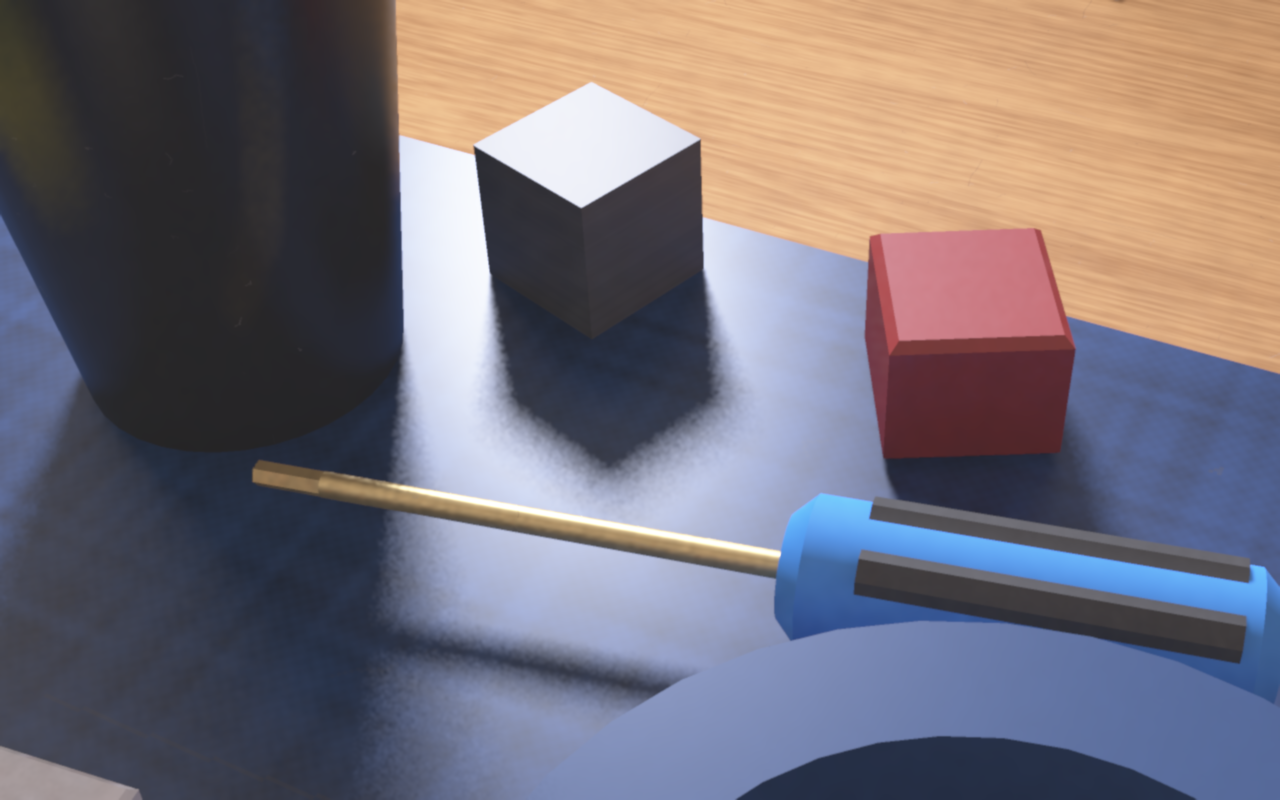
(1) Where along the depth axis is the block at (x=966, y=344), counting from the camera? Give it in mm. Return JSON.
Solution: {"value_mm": 239}
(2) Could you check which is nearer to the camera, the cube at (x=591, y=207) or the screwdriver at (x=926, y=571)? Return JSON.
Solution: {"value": "screwdriver"}
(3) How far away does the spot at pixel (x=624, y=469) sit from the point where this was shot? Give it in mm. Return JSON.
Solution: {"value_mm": 254}
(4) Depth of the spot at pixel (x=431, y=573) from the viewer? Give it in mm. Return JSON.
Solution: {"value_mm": 240}
